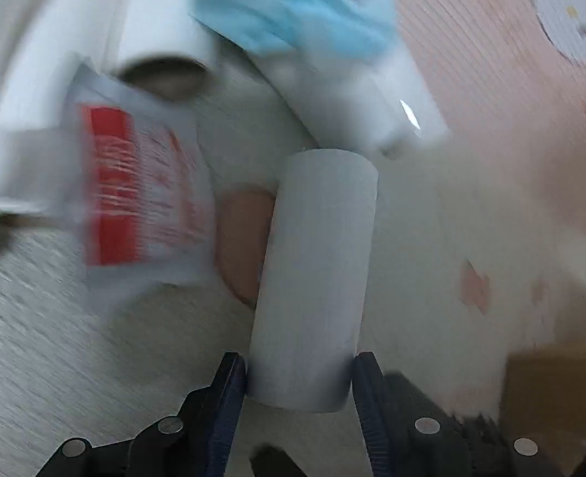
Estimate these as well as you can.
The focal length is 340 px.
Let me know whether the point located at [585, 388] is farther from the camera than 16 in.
no
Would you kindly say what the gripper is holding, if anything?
A plain white cylinder
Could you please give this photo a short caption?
Gripper holding a white cylinder
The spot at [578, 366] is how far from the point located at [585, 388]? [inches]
It's about 0.9 in.
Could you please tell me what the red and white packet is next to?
The red and white packet is next to a brown, rounded object.
